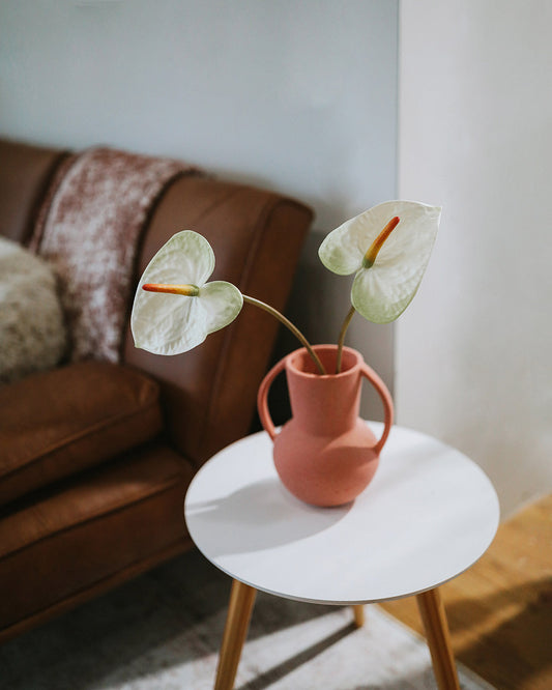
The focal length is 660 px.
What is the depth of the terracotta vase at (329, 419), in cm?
92.9
